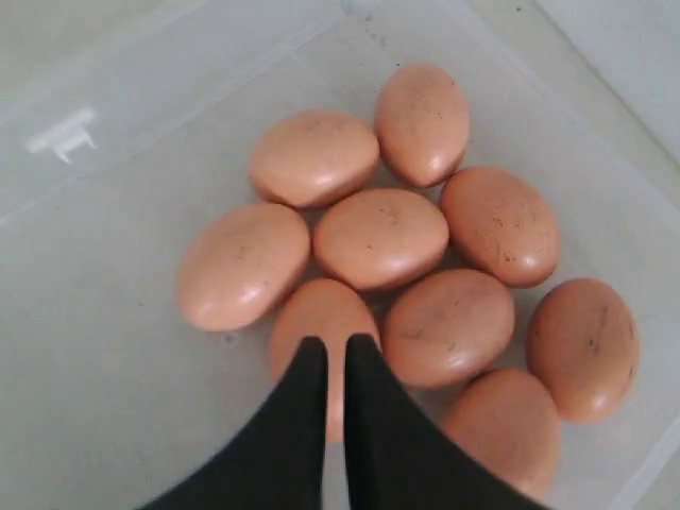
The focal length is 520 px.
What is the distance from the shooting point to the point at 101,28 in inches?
10.17

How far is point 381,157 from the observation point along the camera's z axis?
23.1cm

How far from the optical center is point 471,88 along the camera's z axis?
10.67 inches

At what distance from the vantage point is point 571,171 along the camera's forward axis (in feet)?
0.86

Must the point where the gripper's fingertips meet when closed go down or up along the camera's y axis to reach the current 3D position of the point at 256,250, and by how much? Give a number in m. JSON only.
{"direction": "up", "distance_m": 0.026}

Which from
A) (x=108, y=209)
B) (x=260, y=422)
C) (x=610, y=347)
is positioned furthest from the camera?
(x=108, y=209)

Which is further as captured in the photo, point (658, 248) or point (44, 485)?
point (658, 248)

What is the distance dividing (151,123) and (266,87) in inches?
2.26

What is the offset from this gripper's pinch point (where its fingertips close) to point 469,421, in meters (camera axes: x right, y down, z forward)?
(0.045, 0.033, 0.061)

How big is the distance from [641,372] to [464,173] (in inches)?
4.85

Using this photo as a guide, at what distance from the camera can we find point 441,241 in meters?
0.20

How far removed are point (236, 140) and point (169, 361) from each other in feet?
0.34

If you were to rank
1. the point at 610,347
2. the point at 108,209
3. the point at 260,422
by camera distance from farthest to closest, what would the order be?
the point at 108,209 > the point at 610,347 > the point at 260,422

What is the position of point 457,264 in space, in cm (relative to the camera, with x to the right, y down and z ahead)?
(5.0, 1.3, 22.0)

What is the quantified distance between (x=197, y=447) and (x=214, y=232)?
8.6 centimetres

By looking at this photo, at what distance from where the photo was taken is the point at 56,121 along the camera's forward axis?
0.24 m

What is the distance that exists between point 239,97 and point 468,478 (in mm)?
223

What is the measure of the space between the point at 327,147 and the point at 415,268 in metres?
0.06

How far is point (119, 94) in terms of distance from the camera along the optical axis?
0.24 meters

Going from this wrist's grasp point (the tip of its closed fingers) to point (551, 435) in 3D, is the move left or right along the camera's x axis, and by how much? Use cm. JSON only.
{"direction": "right", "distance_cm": 7.2}

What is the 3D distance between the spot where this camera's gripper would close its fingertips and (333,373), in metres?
0.02

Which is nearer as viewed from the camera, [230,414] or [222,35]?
[230,414]

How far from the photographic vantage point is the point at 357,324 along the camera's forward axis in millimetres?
188

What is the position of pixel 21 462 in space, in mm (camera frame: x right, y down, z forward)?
(-117, 85, 196)

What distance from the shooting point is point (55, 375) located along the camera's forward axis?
0.21 metres

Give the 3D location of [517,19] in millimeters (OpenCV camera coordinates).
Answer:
(98, -117, 289)

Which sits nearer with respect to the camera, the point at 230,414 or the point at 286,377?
the point at 286,377
